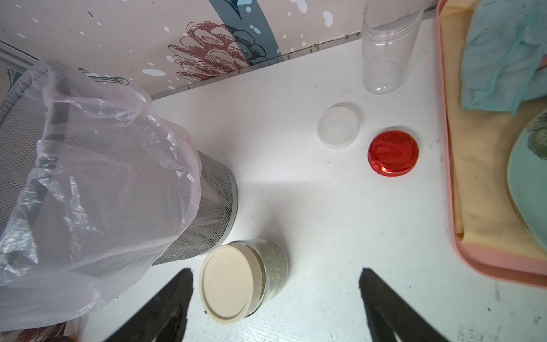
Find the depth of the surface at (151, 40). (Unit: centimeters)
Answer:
Approximately 44.8 cm
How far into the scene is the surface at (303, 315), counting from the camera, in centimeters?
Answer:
Approximately 28.8 cm
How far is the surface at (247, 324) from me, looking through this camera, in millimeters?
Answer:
Approximately 320 mm
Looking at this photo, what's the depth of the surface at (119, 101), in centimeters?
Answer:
Approximately 16.8 cm
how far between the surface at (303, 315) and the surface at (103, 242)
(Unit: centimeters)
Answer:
Approximately 27.0 cm
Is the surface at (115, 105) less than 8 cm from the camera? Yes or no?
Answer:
No
